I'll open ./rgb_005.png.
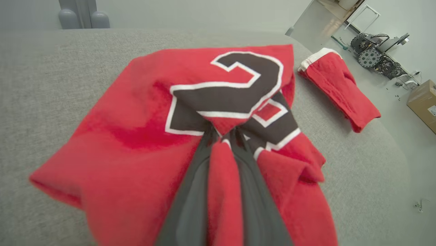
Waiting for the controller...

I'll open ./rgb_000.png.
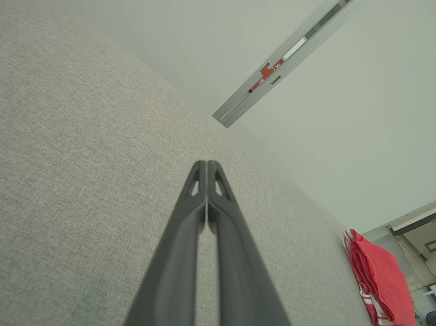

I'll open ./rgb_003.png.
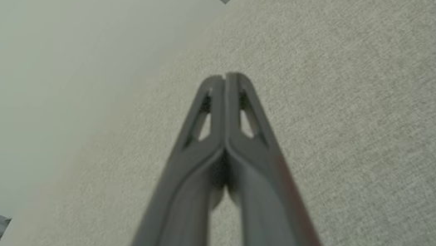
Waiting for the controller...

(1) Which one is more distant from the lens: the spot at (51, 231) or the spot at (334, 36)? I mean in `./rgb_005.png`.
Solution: spot at (334, 36)
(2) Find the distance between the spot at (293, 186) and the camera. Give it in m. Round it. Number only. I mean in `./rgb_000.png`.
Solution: 0.6
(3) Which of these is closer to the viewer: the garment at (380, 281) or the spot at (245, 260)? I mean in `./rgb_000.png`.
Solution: spot at (245, 260)
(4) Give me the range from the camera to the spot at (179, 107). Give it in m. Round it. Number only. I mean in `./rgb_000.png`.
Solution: 0.4
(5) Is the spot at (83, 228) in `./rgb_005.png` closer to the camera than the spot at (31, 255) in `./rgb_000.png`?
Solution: Yes
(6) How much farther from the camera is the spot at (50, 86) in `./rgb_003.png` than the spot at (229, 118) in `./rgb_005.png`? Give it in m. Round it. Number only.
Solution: 0.9
